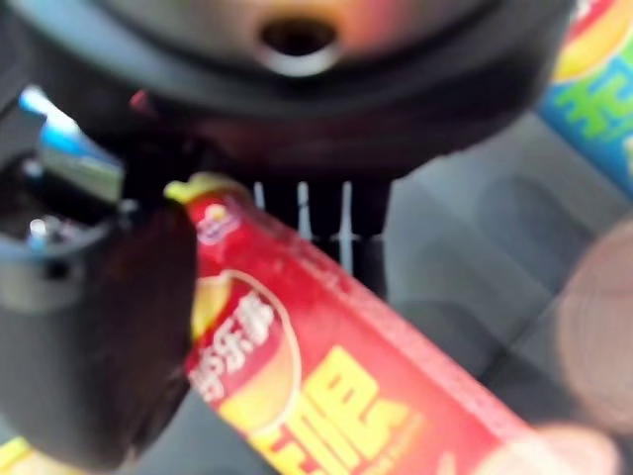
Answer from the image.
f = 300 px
The estimated depth of the point at column 241, row 242 from the camera is 7.5 centimetres.
Of the point at column 208, row 185 and the point at column 501, row 261, the camera is closer to the point at column 208, row 185.
Measured from the camera, the point at column 152, row 282 is 6.0 centimetres away.
